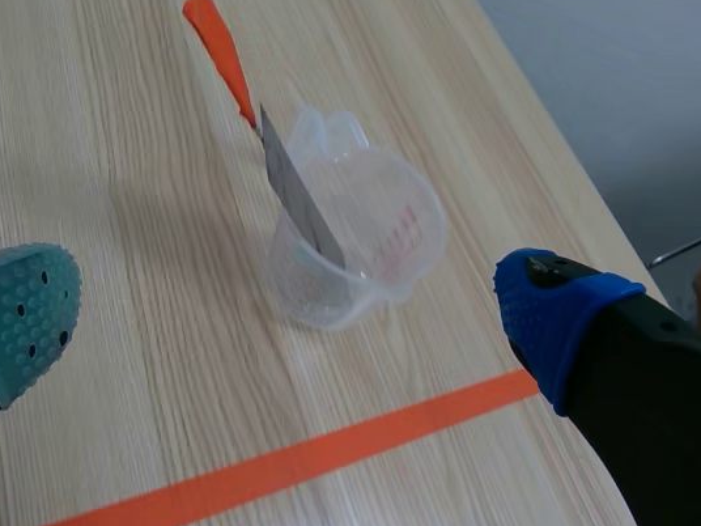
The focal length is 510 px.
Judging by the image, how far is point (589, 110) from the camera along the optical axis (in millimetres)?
830

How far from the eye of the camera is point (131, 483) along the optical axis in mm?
239

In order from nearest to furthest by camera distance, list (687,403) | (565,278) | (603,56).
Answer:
1. (687,403)
2. (565,278)
3. (603,56)

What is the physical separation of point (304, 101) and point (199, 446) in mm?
277

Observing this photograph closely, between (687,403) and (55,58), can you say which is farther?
(55,58)

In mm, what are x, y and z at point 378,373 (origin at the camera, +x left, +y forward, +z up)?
(-18, 326, -70)

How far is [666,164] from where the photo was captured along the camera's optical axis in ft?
2.802

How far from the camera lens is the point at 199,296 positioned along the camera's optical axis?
298mm

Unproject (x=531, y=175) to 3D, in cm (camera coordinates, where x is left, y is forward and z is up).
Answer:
(-17.7, 50.4, 8.5)

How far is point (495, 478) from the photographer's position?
326mm

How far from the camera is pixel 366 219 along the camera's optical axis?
1.089ft

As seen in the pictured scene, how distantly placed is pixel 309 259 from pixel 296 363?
84 millimetres

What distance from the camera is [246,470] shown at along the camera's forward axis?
0.868 ft

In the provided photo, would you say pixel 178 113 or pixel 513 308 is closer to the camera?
pixel 513 308

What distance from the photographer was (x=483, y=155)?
486mm

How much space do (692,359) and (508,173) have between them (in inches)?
17.50

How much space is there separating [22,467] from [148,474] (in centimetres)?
5.4

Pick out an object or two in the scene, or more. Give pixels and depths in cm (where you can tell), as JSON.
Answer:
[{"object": "knife", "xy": [287, 182], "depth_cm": 24.6}, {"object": "clear measuring cup", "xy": [361, 238]}, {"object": "table", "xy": [42, 155], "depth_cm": 29.7}]
